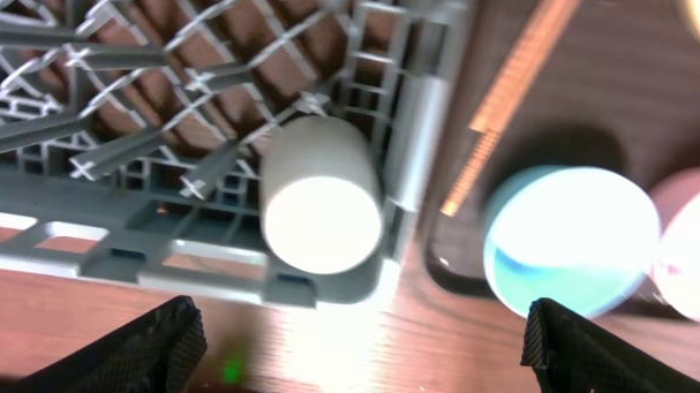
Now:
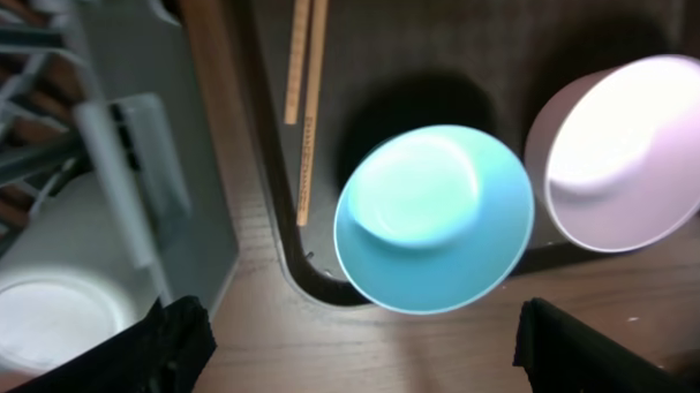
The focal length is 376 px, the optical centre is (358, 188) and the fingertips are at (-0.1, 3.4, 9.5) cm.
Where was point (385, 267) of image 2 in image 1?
[503, 273]
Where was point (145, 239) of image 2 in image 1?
[417, 187]
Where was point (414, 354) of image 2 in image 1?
[475, 352]
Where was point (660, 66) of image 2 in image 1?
out of view
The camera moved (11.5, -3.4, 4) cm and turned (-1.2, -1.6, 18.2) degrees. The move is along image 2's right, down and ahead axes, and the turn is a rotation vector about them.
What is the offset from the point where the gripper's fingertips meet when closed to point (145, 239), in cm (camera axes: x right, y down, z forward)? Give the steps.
In image 1: (417, 187)
Lens distortion: small
Without the rotation = (417, 187) rotated by (1.2, 1.6, -18.2) degrees = (423, 159)
Disparity in x = 423 − 145 = 278 px
Pixels from centre = 423 − 358 = 65 px
Depth = (focal length × move right − pixels from centre × move ahead) / disparity = (376 × 11.5 − 65 × 4) / 278 = (4324 − 260) / 278 = 4064 / 278 = 14.6 cm
Right of the camera = (x − centre x) × depth / focal length = (145 − 358) × 14.6 / 376 = -8.3 cm
Down from the camera = (y − centre y) × depth / focal length = (239 − 188) × 14.6 / 376 = 2.0 cm
Offset = (right, down, depth) − fingertips = (-8.3, 2.0, 14.6) − (-0.1, 3.4, 9.5) = (-8.2, -1.4, 5.1) cm
Between the fingers? no
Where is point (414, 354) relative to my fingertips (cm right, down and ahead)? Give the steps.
In image 1: (475, 352)
Lens distortion: small
Without the rotation = (475, 352) rotated by (1.2, 1.6, -18.2) degrees = (530, 298)
Disparity in x = 530 − 414 = 116 px
Pixels from centre = 530 − 358 = 172 px
Depth = (focal length × move right − pixels from centre × move ahead) / disparity = (376 × 11.5 − 172 × 4) / 116 = (4324 − 688) / 116 = 3636 / 116 = 31.3 cm
Right of the camera = (x − centre x) × depth / focal length = (414 − 358) × 31.3 / 376 = 4.7 cm
Down from the camera = (y − centre y) × depth / focal length = (354 − 188) × 31.3 / 376 = 13.8 cm
Offset = (right, down, depth) − fingertips = (4.7, 13.8, 31.3) − (-0.1, 3.4, 9.5) = (4.8, 10.4, 21.8) cm
Between the fingers? no
